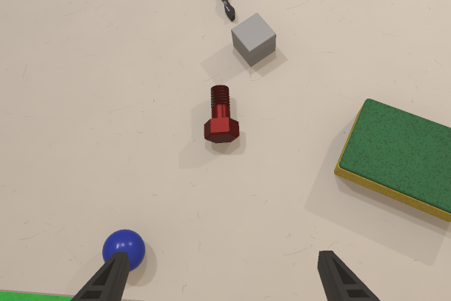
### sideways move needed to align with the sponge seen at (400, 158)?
Right: 15.9 cm.

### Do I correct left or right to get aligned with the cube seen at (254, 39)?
Right.

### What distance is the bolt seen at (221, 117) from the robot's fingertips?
22.5 cm.

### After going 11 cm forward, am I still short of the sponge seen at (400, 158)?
Yes.

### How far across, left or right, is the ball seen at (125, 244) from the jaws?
Left: 8.6 cm.

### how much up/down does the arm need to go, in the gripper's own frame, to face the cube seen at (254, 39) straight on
Up: 4.5 cm.

